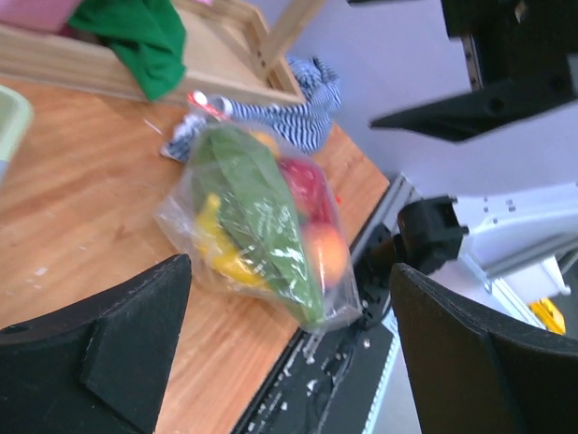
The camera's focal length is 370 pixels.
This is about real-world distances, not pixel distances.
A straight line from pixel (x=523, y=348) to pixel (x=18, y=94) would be 34.4cm long.
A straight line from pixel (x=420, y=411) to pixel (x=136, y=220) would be 33.2cm long.
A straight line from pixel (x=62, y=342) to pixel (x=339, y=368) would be 40.4cm long.
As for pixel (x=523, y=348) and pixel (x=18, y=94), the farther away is pixel (x=18, y=94).
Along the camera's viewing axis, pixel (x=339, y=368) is 42.6cm out.
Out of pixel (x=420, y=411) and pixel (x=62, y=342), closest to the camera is pixel (x=62, y=342).
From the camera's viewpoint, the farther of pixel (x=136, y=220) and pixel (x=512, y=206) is pixel (x=512, y=206).
